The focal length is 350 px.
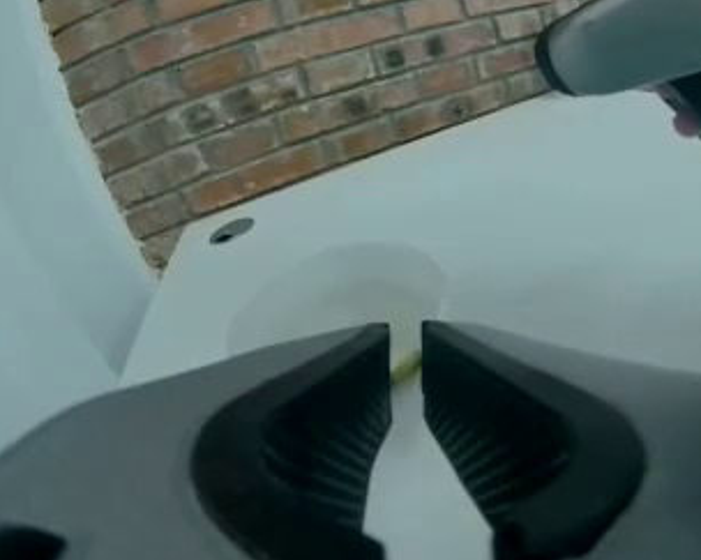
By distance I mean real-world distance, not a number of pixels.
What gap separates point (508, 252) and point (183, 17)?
51.5 cm

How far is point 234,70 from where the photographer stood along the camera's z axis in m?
0.431

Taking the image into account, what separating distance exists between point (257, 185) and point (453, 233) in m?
0.339

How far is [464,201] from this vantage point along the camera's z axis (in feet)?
1.172

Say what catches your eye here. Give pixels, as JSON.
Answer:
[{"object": "thin pale spoon handle", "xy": [404, 362]}, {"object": "cup", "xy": [319, 291]}]

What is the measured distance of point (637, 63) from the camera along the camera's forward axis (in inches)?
2.31

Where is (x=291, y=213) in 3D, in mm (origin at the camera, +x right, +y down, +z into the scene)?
(-79, -86, 460)

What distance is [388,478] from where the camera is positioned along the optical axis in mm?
176

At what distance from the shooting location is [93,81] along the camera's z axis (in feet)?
1.297

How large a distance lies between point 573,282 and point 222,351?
10.75 inches

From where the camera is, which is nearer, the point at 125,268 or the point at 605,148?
the point at 605,148

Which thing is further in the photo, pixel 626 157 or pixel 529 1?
pixel 529 1

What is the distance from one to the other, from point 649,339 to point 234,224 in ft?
1.560

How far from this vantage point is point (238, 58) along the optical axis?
423 millimetres

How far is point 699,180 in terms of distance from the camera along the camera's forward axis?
0.234 meters

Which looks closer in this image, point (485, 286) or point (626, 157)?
point (485, 286)

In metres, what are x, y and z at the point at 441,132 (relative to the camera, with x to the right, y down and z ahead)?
(0.154, -0.244, 0.536)

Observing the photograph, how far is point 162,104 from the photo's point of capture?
0.436 metres
